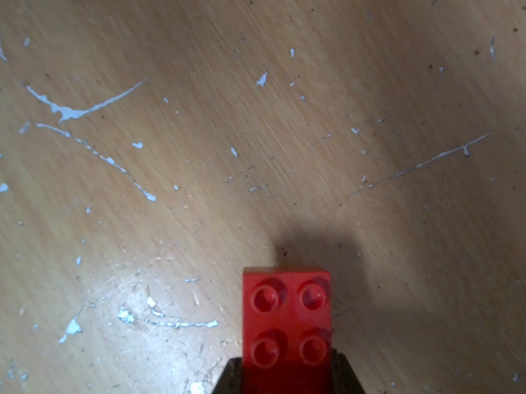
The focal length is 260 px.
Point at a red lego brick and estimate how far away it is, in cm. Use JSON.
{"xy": [286, 299], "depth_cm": 8.3}
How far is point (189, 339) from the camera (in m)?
0.126
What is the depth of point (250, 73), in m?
0.131
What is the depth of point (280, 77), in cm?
13.2
